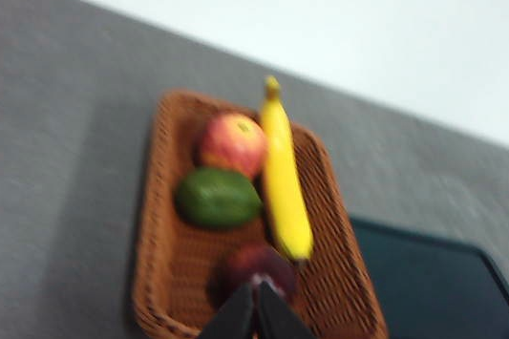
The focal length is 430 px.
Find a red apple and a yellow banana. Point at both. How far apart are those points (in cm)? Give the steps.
Red apple: pixel (232, 143), depth ≈ 41.9 cm
Yellow banana: pixel (286, 180), depth ≈ 44.3 cm
Gap across the image ≈ 6.4 cm
Depth gap = 44.3 - 41.9 = 2.4 cm
Straight-line distance = √(gap across the image² + depth gap²) = √(6.4² + 2.4²) = 6.8 cm
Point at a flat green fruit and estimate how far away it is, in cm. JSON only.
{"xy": [218, 197], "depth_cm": 37.8}
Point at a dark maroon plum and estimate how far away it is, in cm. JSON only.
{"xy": [261, 267], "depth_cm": 33.2}
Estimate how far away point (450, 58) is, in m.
0.815
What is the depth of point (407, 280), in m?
0.494
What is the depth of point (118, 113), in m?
0.494
